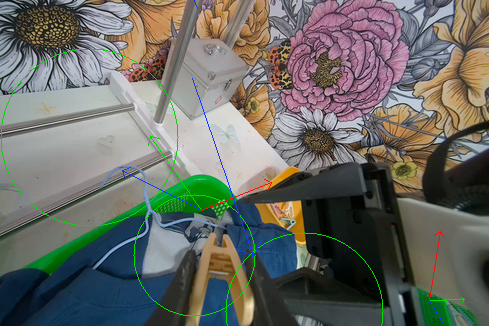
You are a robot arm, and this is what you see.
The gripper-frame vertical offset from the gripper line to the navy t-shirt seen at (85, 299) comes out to 108 millimetres down.
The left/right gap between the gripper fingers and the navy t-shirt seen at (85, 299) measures 134 millimetres to the left.
